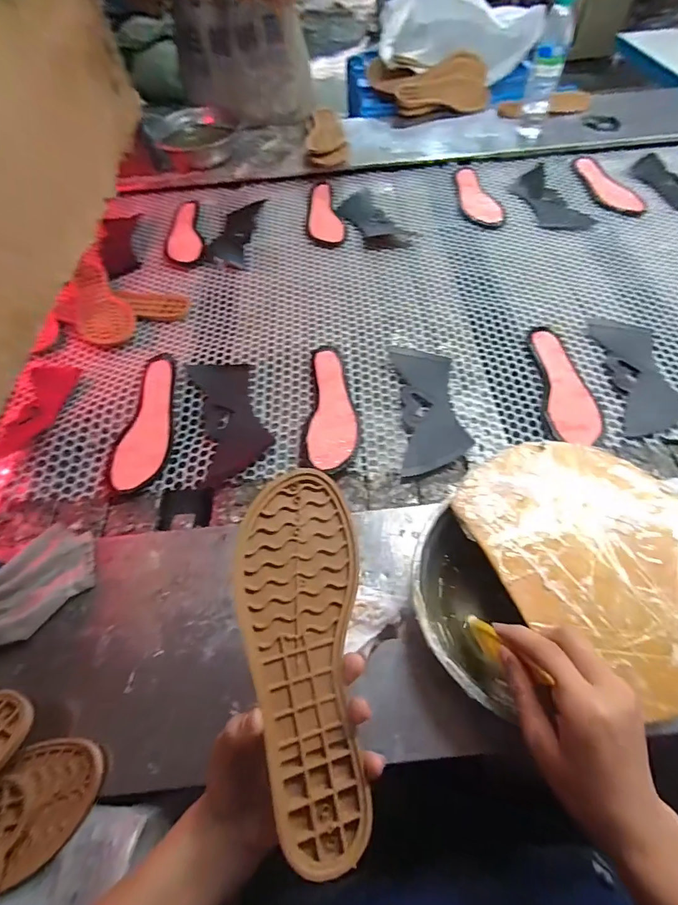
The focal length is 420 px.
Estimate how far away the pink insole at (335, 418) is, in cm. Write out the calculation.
Edge pixels: (336, 351), (323, 471)
True size ≈ 17.1 cm
Size in the image = sqrt((336 - 323)^2 + (471 - 351)^2) = 121 px
Distance = focal length * true size / size in the image = 420 * 17.1 / 121 = 59.4 cm
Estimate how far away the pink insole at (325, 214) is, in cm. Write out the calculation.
Edge pixels: (315, 185), (338, 246)
True size ≈ 13.5 cm
Size in the image = sqrt((338 - 315)^2 + (246 - 185)^2) = 65 px
Distance = focal length * true size / size in the image = 420 * 13.5 / 65 = 87.2 cm
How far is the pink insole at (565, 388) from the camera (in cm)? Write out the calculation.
Edge pixels: (538, 328), (588, 446)
True size ≈ 18.2 cm
Size in the image = sqrt((588 - 538)^2 + (446 - 328)^2) = 128 px
Distance = focal length * true size / size in the image = 420 * 18.2 / 128 = 59.7 cm
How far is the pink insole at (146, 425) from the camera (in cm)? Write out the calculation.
Edge pixels: (171, 358), (117, 494)
True size ≈ 20.8 cm
Size in the image = sqrt((171 - 117)^2 + (494 - 358)^2) = 146 px
Distance = focal length * true size / size in the image = 420 * 20.8 / 146 = 59.8 cm
